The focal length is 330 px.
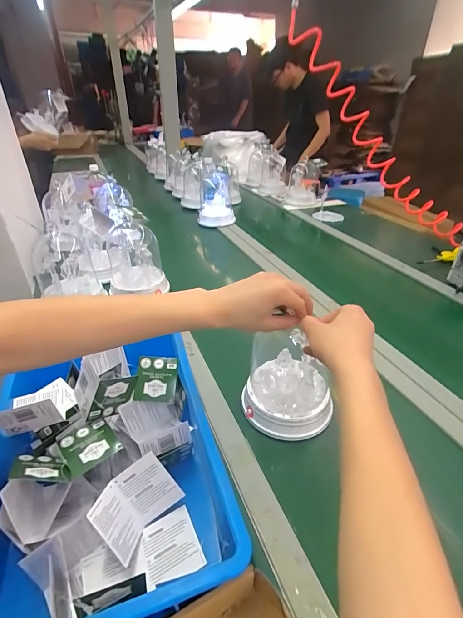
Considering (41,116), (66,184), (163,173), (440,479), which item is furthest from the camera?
(163,173)

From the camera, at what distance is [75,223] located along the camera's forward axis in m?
1.125

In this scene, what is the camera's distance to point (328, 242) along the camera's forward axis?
1.788 m

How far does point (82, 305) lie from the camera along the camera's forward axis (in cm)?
34.6

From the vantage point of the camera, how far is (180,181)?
5.758 ft

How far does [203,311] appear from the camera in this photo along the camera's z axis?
40.8cm

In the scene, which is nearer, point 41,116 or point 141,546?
point 141,546

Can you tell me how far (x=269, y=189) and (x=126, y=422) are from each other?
1.572m

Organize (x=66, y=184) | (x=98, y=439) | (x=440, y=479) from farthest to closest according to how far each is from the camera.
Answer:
(x=66, y=184) → (x=440, y=479) → (x=98, y=439)

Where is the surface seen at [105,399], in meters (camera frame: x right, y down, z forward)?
(-0.177, 0.127, 0.465)

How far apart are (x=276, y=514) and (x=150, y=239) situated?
0.663 metres

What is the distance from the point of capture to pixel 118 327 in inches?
14.38

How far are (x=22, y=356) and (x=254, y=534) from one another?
1.117 ft

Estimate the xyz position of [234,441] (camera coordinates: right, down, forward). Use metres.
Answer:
(0.005, 0.205, 0.515)

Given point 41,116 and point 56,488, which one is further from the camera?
point 41,116

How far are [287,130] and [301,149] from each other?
7.51 inches

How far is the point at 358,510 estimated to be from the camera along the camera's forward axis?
8.31 inches

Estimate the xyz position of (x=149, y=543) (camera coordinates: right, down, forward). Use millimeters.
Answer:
(-97, 277, 392)

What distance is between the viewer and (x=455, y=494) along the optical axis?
48.7cm

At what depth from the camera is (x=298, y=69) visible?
6.611ft

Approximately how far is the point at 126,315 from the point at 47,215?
3.201 feet

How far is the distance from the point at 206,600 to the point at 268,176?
72.74 inches

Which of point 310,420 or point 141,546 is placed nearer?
point 141,546
